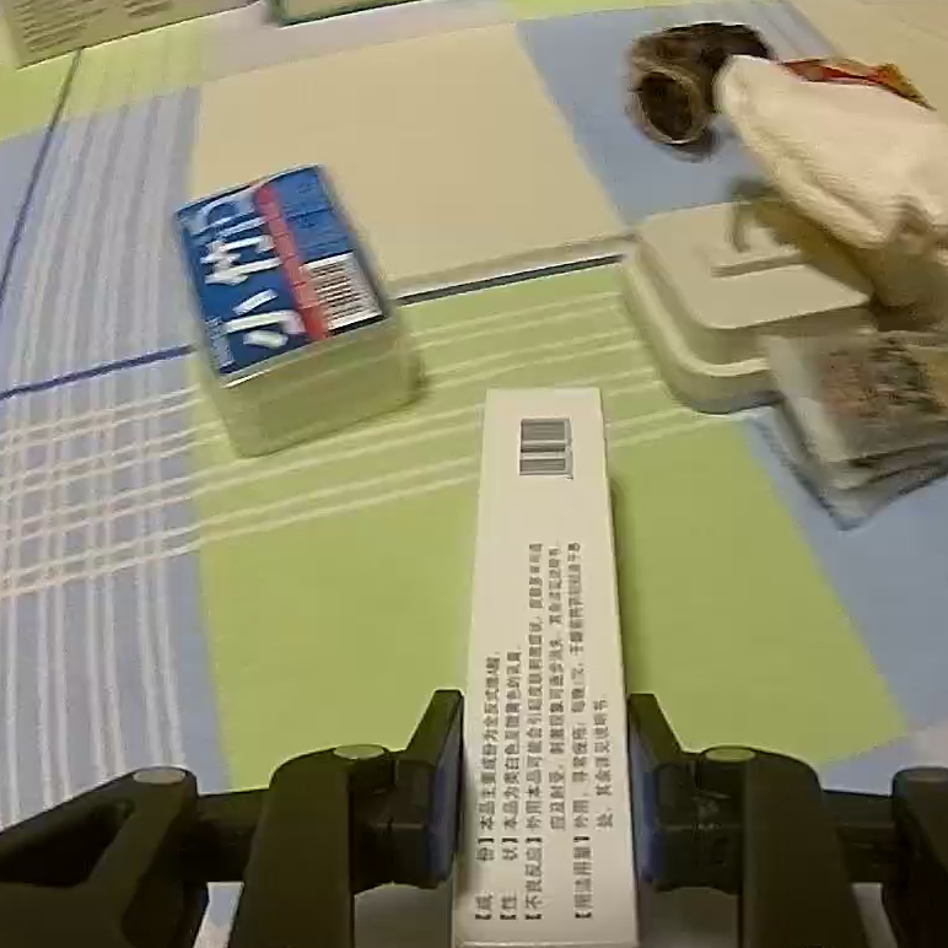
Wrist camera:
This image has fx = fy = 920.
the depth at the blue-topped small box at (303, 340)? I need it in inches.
Approximately 8.9 in.
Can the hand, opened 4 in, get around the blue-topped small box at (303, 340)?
Yes
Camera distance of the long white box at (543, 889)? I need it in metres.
Approximately 0.119 m.
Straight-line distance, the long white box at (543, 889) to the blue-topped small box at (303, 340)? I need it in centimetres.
About 15.6 cm apart.
